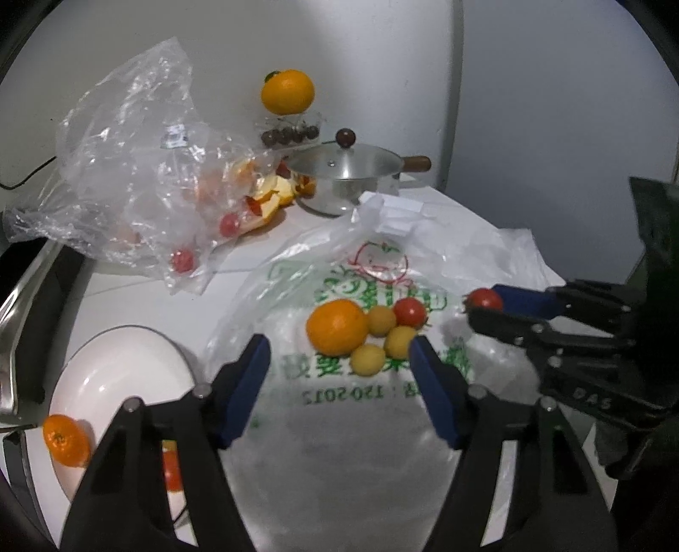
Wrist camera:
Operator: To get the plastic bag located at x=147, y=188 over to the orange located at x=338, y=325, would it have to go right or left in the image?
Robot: Right
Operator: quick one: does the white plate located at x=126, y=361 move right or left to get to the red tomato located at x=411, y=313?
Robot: Right
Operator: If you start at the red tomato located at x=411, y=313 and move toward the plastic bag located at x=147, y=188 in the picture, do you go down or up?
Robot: Up
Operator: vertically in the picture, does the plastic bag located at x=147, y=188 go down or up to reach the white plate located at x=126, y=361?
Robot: Down
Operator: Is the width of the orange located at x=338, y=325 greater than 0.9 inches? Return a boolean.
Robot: True
